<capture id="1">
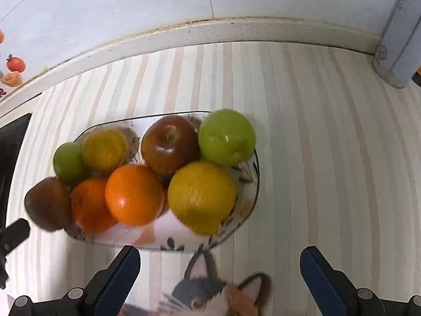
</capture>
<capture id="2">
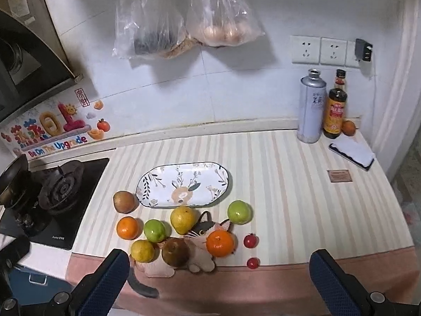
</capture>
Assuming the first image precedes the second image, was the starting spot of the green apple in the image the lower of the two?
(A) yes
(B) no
B

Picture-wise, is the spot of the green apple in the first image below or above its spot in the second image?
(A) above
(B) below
A

